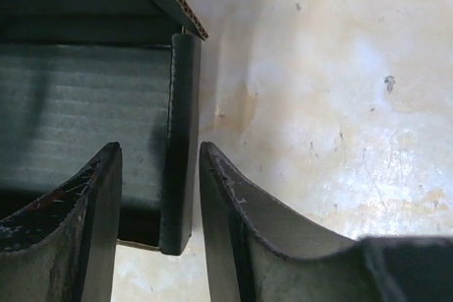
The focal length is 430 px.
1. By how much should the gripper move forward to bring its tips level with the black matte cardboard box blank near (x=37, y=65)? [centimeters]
About 5 centimeters.
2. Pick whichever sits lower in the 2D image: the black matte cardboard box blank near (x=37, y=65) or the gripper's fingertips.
The gripper's fingertips.
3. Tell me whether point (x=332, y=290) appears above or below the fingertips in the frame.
Below.
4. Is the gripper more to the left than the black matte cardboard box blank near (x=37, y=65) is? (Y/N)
N.
